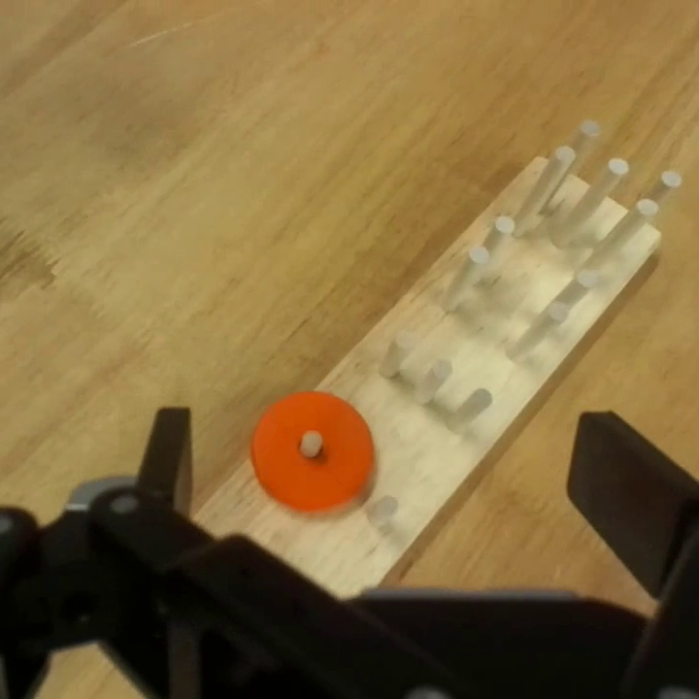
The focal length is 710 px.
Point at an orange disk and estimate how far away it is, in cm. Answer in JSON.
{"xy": [316, 483], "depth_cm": 21.2}
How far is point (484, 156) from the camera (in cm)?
28.5
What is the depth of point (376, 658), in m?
0.074
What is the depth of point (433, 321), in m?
0.243
